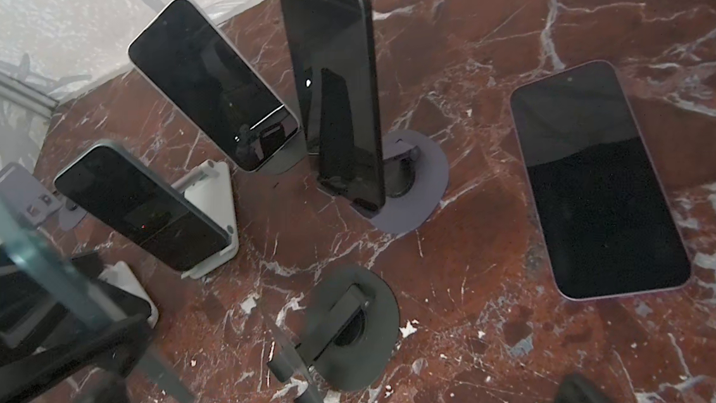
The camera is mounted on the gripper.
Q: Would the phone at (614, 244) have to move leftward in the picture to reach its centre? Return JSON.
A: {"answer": "yes"}
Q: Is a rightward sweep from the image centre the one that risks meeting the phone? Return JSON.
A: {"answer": "yes"}
